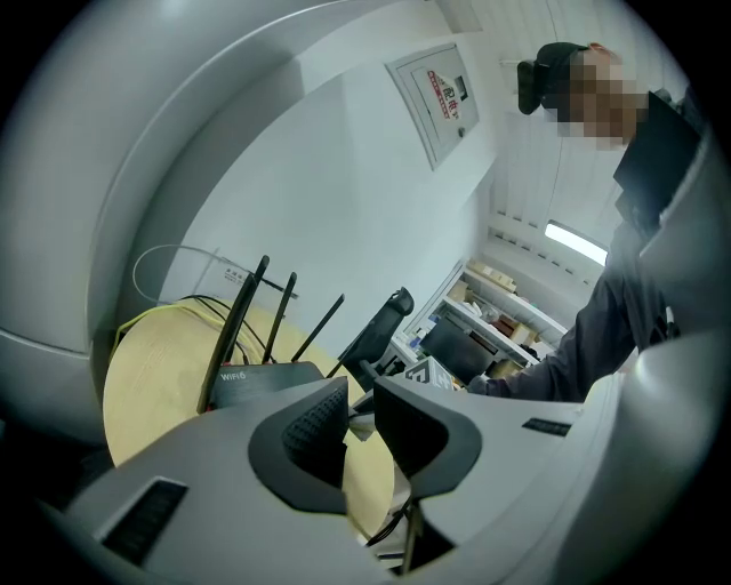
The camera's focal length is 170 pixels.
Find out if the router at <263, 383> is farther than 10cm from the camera Yes.
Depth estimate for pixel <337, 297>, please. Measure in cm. 75.8cm.
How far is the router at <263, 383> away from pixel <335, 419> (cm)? 22.7cm.
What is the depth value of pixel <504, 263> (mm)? 2326mm.
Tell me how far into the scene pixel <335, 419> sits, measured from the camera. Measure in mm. 85mm.
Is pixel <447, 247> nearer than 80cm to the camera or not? No.
